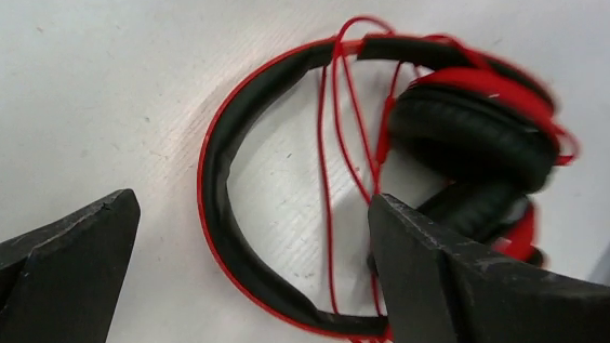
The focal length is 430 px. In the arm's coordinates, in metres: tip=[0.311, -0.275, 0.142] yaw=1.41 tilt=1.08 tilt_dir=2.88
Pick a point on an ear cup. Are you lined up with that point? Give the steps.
Ear cup: pixel (463, 134)
Spot straight below the gripper: (229, 213)
Offset right in the image ~ 0.112 m
Offset up in the image ~ 0.037 m
Image right, in the arm's axes = (cos(yaw), sin(yaw)) = (cos(1.41), sin(1.41)) = (0.160, 0.987)
Image up, in the arm's axes = (-sin(yaw), cos(yaw)) = (-0.987, 0.160)
Move = offset right * image right + offset up * image up = 0.112 * (0.160, 0.987) + 0.037 * (-0.987, 0.160) = (-0.019, 0.116) m
Goal = tip + move = (0.311, -0.275) + (-0.019, 0.116) = (0.292, -0.159) m
Length of the move = sqrt((-0.019)**2 + 0.116**2) = 0.118 m
Lined up (within 0.02 m)? 0.118 >= 0.02, so no
